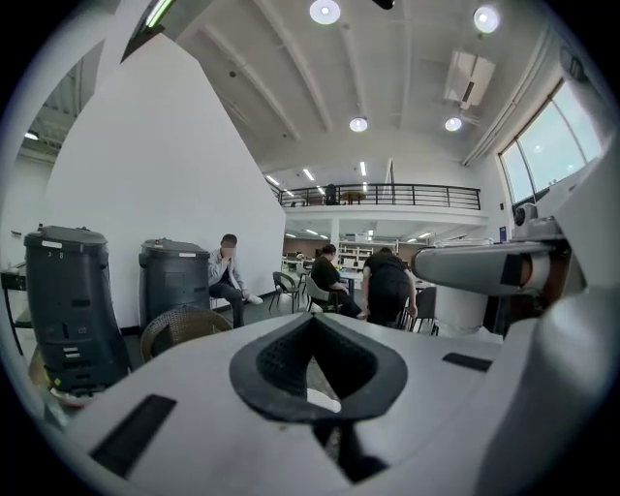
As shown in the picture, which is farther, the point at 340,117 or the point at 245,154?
the point at 340,117

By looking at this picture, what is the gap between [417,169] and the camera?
14.902 feet

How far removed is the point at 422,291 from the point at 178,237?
2.865 meters

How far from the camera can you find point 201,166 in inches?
56.01

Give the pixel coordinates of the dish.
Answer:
[325, 400]

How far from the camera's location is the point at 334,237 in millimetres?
4731

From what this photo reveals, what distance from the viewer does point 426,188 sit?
13.543ft

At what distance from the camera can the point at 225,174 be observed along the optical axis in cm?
177.9

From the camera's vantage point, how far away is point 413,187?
13.490 ft

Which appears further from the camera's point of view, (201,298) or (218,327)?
(201,298)

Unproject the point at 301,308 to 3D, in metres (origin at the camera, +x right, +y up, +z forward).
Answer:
(-0.164, -1.186, 2.594)

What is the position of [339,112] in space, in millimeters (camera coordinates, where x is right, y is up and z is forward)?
(991, 4535, 3952)

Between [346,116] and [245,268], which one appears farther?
[346,116]

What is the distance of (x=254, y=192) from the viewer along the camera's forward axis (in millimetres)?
2398

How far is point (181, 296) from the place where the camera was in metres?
0.823

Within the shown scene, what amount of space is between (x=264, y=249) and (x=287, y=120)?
15.497ft

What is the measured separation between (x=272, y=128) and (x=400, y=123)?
461.2cm

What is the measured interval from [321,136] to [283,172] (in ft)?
8.928
